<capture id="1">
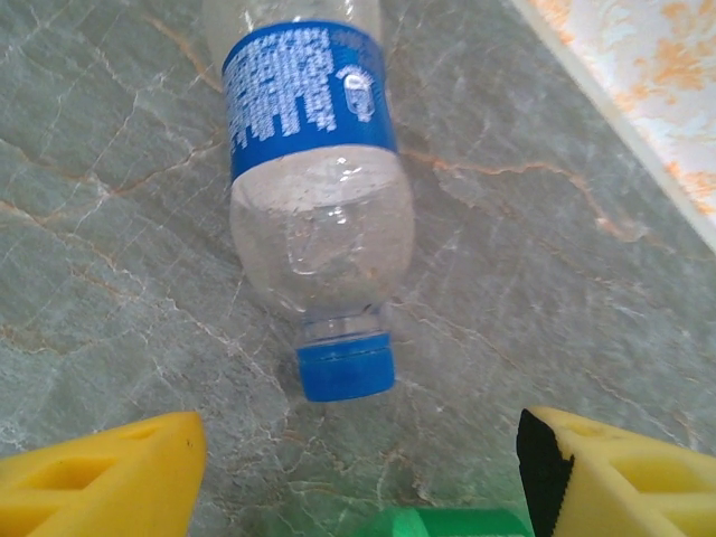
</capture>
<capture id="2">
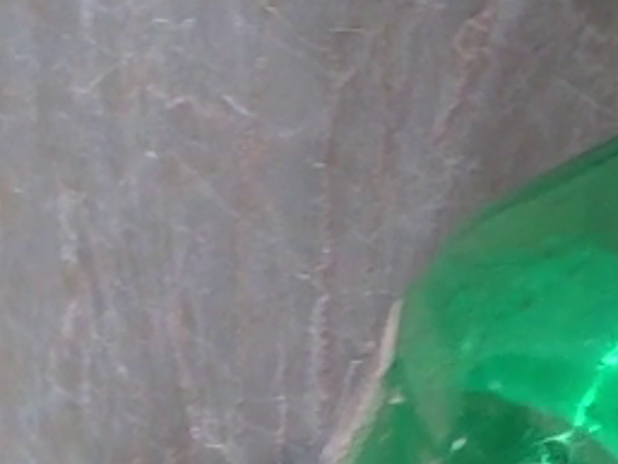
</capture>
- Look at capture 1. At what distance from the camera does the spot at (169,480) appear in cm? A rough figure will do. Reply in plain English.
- Looking through the camera, the spot at (169,480) is about 8 centimeters away.
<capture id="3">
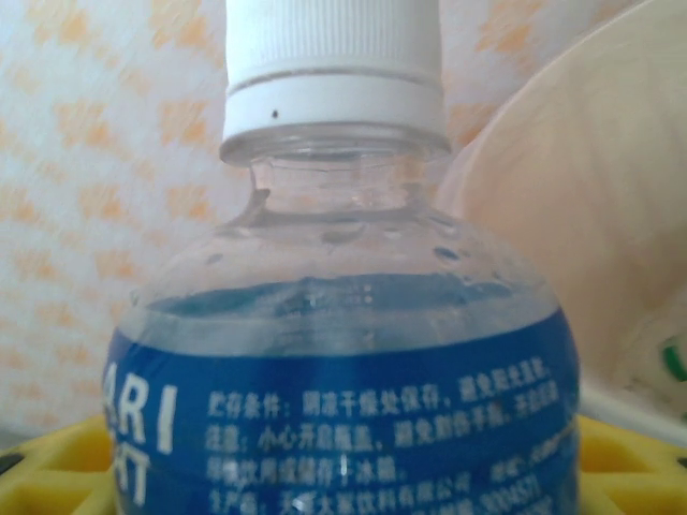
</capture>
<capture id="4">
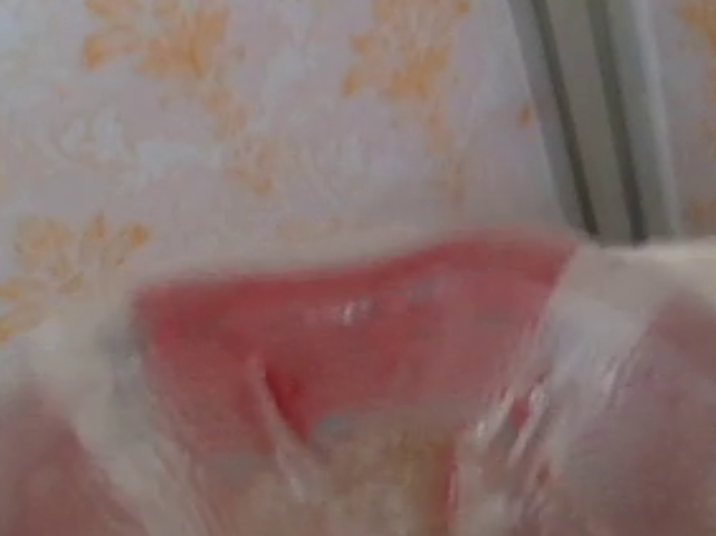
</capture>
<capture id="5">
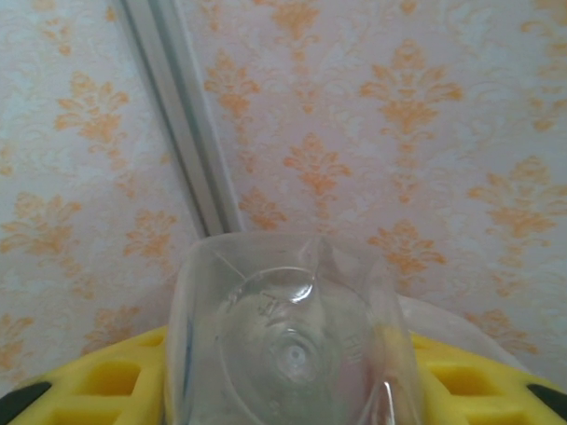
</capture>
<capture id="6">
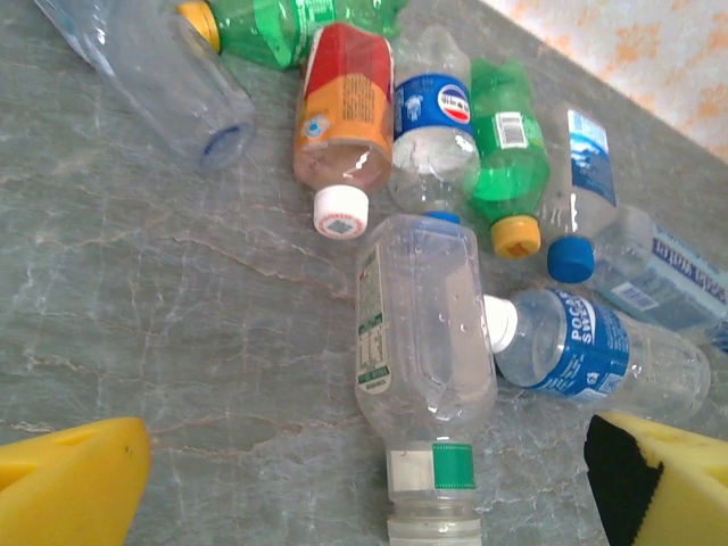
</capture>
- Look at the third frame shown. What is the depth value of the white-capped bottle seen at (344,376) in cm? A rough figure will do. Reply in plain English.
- The white-capped bottle seen at (344,376) sits 5 centimeters from the camera.
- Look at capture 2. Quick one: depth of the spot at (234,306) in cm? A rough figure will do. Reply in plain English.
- The camera is separated from the spot at (234,306) by 23 centimeters.
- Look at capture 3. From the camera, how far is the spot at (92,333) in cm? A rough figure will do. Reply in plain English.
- The z-distance from the camera to the spot at (92,333) is 60 centimeters.
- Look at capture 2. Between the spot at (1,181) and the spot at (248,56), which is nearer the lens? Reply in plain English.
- Between the spot at (248,56) and the spot at (1,181), the lens is nearest to the spot at (248,56).
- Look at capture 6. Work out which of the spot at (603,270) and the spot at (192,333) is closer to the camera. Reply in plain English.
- Comparing the spot at (603,270) with the spot at (192,333), the nearer to the camera is the spot at (192,333).
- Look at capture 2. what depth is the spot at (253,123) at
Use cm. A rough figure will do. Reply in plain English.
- The depth of the spot at (253,123) is 21 centimeters.
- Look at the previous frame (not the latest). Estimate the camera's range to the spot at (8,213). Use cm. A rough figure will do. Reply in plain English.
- The camera is separated from the spot at (8,213) by 25 centimeters.
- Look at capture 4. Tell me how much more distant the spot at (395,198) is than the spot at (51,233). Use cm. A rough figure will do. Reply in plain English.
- Compared with the spot at (51,233), the spot at (395,198) is farther from the lens by 8 centimeters.
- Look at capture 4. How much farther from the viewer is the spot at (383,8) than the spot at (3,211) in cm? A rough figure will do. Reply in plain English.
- The distance from the camera to the spot at (383,8) minus the distance to the spot at (3,211) comes out to 5 centimeters.
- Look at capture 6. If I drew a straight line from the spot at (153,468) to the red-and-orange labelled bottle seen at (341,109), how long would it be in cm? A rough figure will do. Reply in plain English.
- The segment joining the spot at (153,468) and the red-and-orange labelled bottle seen at (341,109) has a length of 20 centimeters.
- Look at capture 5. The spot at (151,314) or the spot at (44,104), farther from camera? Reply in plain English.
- Of the spot at (151,314) and the spot at (44,104), the more distant from the viewpoint is the spot at (151,314).
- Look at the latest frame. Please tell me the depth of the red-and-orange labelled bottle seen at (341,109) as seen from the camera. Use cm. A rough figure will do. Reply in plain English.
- The red-and-orange labelled bottle seen at (341,109) has a depth from the camera of 25 centimeters.
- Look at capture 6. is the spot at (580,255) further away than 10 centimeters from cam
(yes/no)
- Yes
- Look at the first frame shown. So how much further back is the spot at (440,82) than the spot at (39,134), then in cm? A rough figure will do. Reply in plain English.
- The spot at (440,82) is farther from the camera than the spot at (39,134) by 6 centimeters.
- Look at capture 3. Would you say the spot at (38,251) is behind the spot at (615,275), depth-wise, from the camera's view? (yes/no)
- Yes
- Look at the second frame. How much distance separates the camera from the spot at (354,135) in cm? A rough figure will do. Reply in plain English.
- Looking through the camera, the spot at (354,135) is about 19 centimeters away.
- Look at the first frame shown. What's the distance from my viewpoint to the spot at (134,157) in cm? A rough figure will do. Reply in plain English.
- The camera's distance to the spot at (134,157) comes out to 16 centimeters.
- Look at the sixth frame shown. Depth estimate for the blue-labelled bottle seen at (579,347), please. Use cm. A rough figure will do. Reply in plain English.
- The camera's distance to the blue-labelled bottle seen at (579,347) comes out to 24 centimeters.
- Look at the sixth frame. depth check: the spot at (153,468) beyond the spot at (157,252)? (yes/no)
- No
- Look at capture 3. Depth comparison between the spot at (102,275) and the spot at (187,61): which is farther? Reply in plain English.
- For the spot at (102,275) versus the spot at (187,61), the deeper object is the spot at (102,275).
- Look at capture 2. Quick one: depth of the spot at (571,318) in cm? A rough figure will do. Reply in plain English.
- The spot at (571,318) is at a depth of 8 centimeters.
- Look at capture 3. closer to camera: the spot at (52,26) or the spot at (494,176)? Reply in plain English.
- Of the two, the spot at (52,26) and the spot at (494,176), the one nearest the camera is the spot at (494,176).
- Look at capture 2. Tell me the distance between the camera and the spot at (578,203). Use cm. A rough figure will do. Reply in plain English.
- The spot at (578,203) lies at roughly 9 centimeters from the camera.
